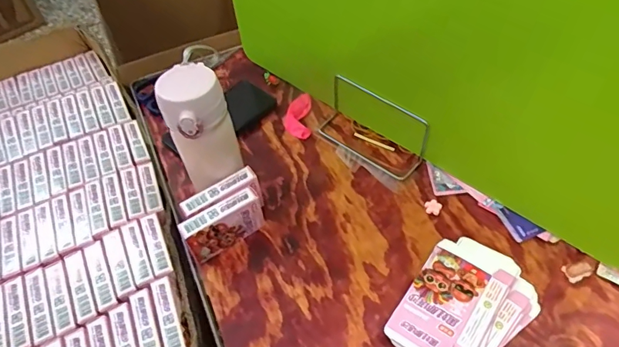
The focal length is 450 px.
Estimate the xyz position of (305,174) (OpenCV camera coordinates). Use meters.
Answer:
(-0.005, 0.001, 0.615)

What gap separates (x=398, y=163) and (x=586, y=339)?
0.288m

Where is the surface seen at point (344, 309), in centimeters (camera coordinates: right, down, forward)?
(3.8, 15.0, 50.0)

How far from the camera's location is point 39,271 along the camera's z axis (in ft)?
1.785

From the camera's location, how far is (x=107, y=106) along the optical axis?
27.49 inches

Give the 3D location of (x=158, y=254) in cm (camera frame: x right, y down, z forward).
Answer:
(-17.9, 9.5, 53.7)

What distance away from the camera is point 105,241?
1.831ft

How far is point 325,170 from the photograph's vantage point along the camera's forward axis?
0.617 metres

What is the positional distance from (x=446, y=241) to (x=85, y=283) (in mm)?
415

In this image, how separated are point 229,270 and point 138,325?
0.367 ft

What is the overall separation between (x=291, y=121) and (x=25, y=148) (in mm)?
395

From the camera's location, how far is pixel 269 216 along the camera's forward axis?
1.897ft

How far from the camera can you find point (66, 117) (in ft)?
2.275

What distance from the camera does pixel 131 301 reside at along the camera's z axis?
0.506 metres

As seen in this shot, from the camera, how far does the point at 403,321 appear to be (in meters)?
0.469

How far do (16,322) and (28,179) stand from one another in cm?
22.4

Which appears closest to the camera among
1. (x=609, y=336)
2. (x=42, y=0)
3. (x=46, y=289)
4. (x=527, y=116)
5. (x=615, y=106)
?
(x=609, y=336)

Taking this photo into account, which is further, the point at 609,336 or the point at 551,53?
the point at 551,53

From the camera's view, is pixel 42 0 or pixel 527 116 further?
pixel 42 0

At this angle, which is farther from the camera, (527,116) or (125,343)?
(527,116)

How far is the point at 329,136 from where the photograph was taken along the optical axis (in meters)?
0.652

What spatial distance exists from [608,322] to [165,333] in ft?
1.520

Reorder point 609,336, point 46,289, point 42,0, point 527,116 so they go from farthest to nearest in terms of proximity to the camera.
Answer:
point 42,0 → point 527,116 → point 46,289 → point 609,336
